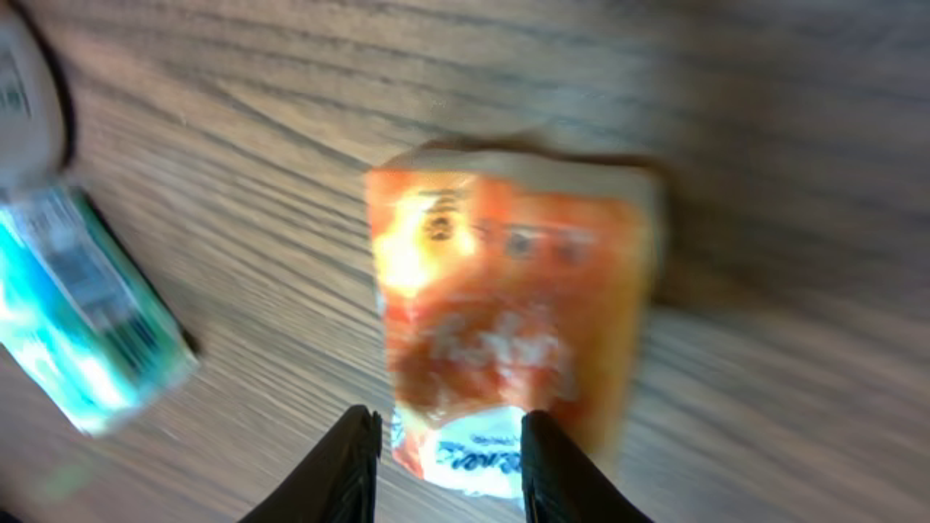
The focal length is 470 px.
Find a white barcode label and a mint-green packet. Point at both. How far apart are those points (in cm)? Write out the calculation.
White barcode label: at (47, 217), depth ≈ 14.9 cm
Mint-green packet: at (92, 339), depth ≈ 14.9 cm
Offset in the image plane ≈ 4.1 cm
Depth offset = 14.9 − 14.9 = 0.0 cm
Distance = √(offset in the image plane² + depth offset²) = √(4.1² + 0.0²) = 4.1 cm
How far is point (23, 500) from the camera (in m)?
0.320
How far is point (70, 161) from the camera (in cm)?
15.8
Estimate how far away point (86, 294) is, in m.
0.151
